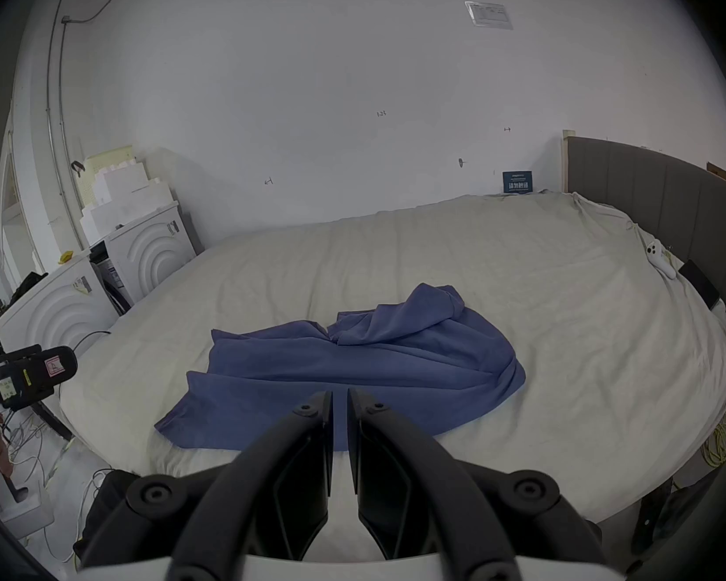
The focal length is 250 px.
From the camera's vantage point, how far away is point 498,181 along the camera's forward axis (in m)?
1.078

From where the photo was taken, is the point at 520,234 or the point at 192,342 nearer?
the point at 192,342

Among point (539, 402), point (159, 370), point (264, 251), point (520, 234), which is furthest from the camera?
point (264, 251)

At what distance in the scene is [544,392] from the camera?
272 millimetres

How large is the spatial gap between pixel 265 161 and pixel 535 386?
1391mm

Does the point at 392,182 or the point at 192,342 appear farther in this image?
the point at 392,182

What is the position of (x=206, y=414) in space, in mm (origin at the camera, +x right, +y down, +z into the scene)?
(-258, 212, 331)

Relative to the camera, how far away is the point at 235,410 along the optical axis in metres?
0.336

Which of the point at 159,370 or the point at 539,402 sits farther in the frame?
the point at 159,370

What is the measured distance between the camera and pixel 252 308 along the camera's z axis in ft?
1.913

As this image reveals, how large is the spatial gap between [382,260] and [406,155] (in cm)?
69.8

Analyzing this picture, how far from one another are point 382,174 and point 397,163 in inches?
3.84

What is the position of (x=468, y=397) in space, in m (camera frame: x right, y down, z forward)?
(0.135, 0.134, 0.281)

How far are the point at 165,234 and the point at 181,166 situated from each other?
0.459m

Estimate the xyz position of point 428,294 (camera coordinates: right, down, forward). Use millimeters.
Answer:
(108, 7, 406)

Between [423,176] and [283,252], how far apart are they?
75.8cm

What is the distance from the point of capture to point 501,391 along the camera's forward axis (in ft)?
0.890

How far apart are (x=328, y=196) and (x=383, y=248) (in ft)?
2.063

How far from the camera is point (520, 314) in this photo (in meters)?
0.403

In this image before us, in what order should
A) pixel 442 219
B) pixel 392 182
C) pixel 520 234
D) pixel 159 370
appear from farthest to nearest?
pixel 392 182 → pixel 442 219 → pixel 520 234 → pixel 159 370

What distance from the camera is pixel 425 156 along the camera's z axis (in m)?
1.063

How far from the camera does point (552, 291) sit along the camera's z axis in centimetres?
42.8

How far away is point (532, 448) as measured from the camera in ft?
0.714
